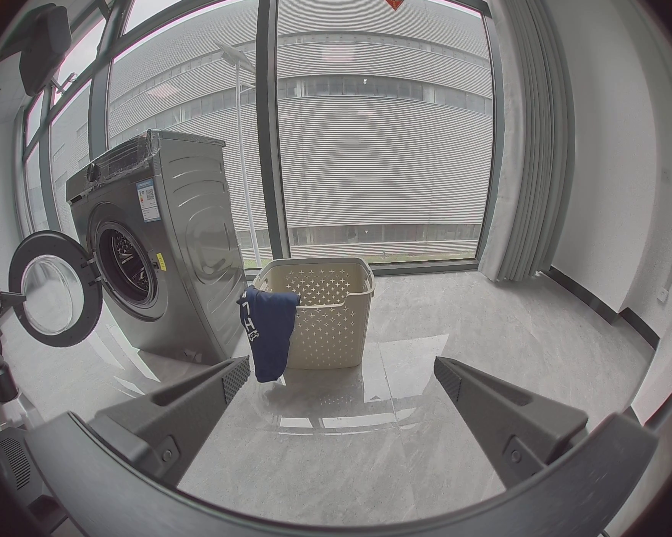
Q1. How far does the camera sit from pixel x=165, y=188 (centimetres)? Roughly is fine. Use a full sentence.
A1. Pixel x=165, y=188 sits 40 cm from the camera.

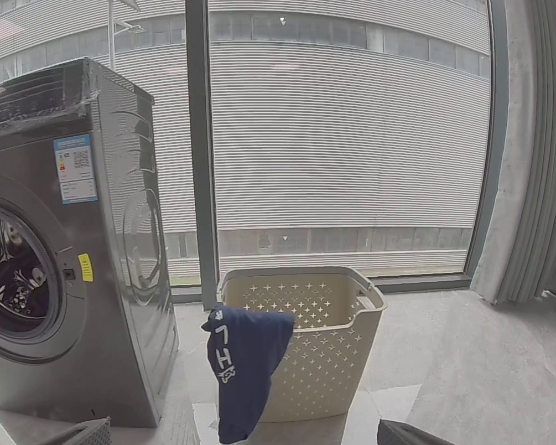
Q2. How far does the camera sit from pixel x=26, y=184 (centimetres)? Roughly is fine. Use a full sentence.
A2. Pixel x=26, y=184 sits 40 cm from the camera.

